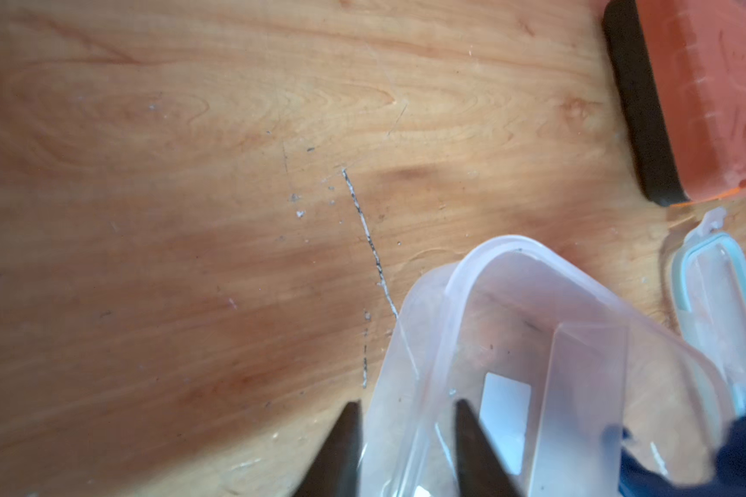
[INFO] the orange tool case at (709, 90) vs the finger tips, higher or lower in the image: higher
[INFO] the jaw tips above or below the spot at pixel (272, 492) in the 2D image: above
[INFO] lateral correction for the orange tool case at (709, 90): right
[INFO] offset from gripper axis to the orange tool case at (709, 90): right 23.7 centimetres; up 9.1 centimetres
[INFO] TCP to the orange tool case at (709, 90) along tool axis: 18.8 centimetres
